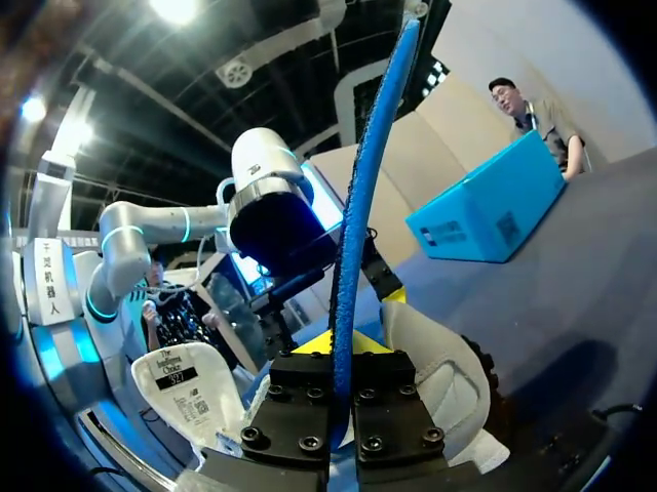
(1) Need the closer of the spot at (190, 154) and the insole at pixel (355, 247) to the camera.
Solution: the insole at pixel (355, 247)
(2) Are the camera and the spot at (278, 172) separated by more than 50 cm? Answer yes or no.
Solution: no
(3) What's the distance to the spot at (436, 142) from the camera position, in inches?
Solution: 82.3 in
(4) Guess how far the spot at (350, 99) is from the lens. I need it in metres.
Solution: 4.157 m
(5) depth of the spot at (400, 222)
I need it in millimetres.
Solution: 2095 mm
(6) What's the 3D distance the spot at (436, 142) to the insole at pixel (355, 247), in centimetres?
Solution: 261.1 cm
